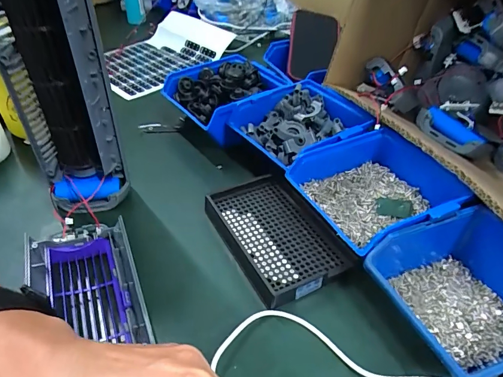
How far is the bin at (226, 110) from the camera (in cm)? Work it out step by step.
Opposite edges: (165, 79), (240, 141)
Physical size ≈ 13.0 cm
Size in pixels = sqrt((240 - 165)^2 + (141 - 79)^2) = 97 px
Focal length ≈ 360 px
Depth = focal length * physical size / size in pixels = 360 * 13.0 / 97 = 48.2 cm
